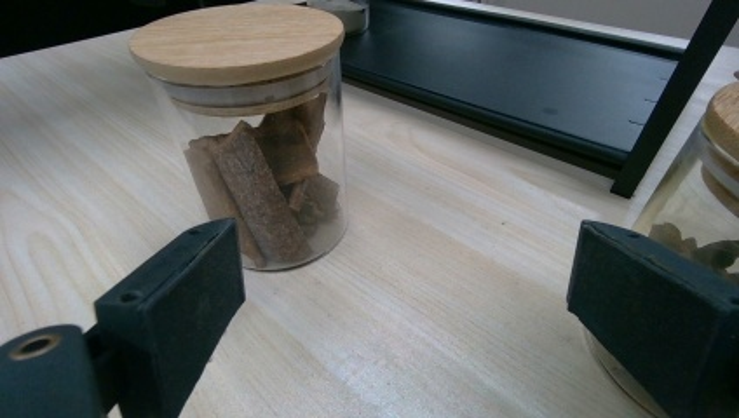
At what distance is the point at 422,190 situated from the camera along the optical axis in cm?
20.0

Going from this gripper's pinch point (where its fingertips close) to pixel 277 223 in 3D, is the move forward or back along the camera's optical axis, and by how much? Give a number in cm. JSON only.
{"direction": "forward", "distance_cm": 3.0}

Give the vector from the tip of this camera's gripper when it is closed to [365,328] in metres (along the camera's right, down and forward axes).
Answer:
(-0.010, 0.037, 0.027)

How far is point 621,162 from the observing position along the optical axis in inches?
7.63

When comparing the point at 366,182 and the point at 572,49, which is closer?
the point at 366,182

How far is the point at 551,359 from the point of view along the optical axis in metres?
0.129

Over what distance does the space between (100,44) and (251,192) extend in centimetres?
37.6

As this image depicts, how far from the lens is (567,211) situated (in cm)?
18.6

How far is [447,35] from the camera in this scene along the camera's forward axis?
0.357 meters

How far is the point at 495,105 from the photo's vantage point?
251 millimetres

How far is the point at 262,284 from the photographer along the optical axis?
154 mm

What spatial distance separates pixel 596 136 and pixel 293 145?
184mm

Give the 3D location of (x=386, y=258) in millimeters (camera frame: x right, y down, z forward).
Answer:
(7, 21, 164)

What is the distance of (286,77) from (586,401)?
13.6 cm

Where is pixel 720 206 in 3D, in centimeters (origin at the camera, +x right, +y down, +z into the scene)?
(8.1, -0.1, 8.6)

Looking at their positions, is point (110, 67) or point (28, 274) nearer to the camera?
point (28, 274)

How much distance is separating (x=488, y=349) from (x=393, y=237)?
2.48 inches

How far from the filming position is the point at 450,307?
145 millimetres

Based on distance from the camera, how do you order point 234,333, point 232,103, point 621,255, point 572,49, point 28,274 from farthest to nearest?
point 572,49 > point 28,274 > point 234,333 > point 232,103 > point 621,255

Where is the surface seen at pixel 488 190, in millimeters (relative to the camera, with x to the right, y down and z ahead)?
(63, -10, 199)

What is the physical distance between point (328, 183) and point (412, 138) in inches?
4.24

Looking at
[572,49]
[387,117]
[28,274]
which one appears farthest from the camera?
[572,49]

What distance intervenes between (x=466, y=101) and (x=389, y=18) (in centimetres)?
21.3

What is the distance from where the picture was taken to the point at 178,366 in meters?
0.063

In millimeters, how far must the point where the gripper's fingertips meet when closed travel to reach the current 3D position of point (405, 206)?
79

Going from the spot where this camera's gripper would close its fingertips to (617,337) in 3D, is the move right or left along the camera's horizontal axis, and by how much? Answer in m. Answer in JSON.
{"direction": "right", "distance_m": 0.045}

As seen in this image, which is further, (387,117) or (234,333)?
(387,117)
